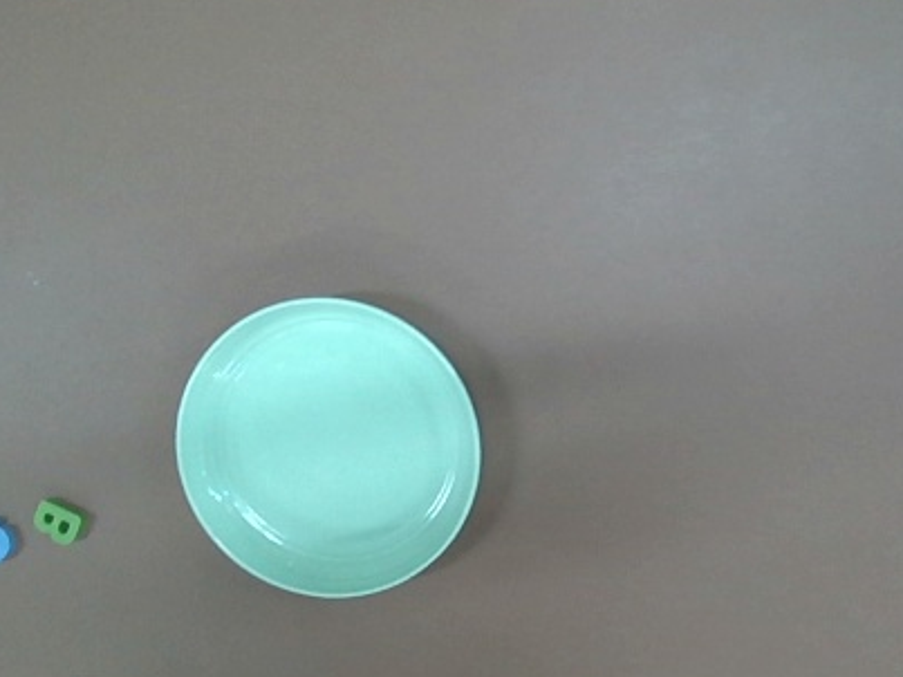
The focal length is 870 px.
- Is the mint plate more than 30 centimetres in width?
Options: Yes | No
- No
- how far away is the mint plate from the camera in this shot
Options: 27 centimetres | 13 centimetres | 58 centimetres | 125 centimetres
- 58 centimetres
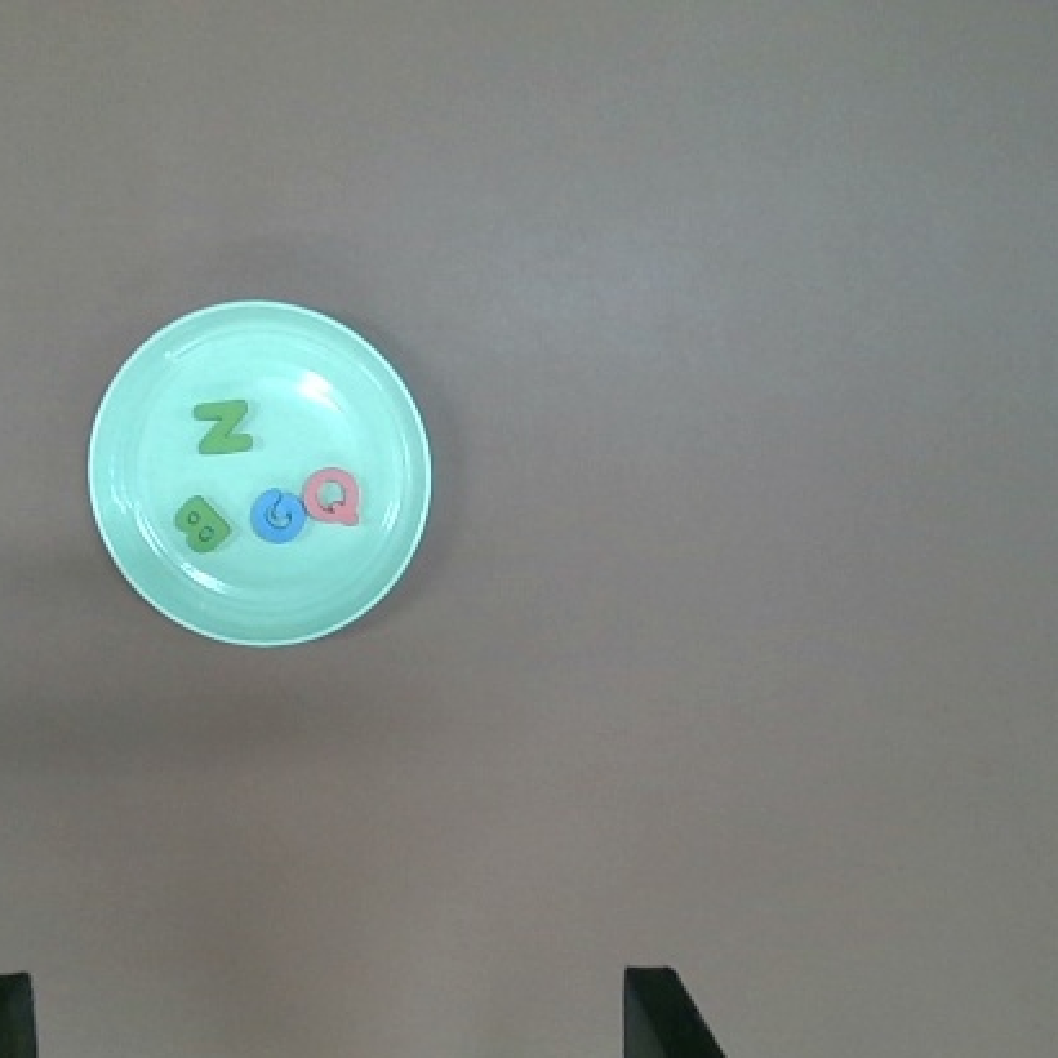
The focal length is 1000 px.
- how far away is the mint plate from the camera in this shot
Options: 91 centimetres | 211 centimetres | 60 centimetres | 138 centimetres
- 60 centimetres
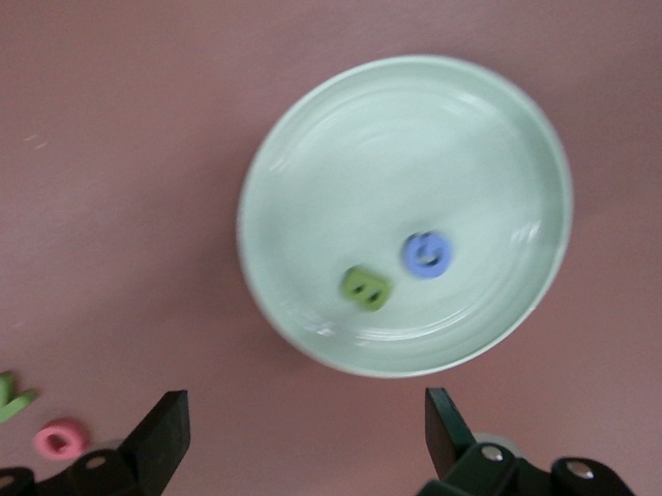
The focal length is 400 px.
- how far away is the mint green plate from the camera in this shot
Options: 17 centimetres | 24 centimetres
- 24 centimetres
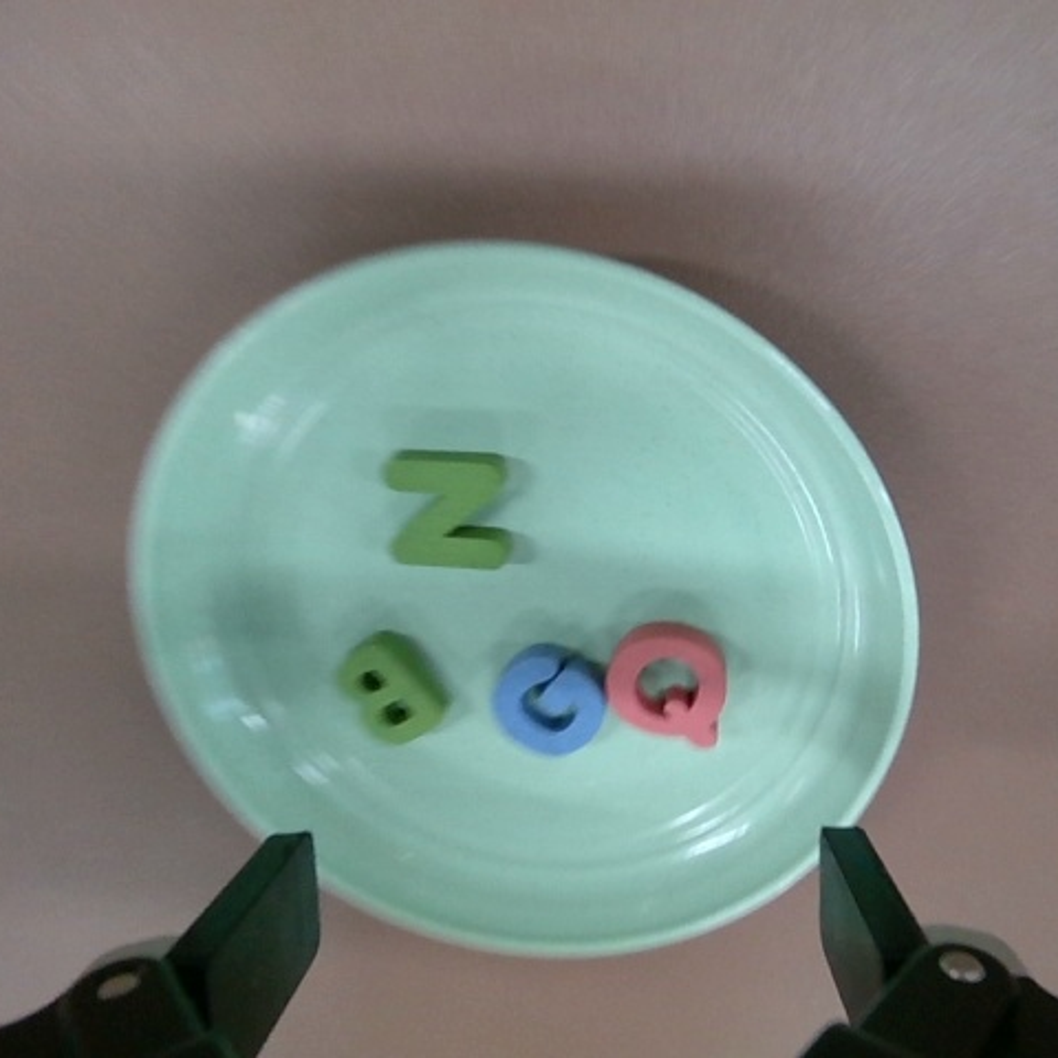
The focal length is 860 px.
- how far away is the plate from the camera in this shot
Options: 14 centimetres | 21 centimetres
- 21 centimetres
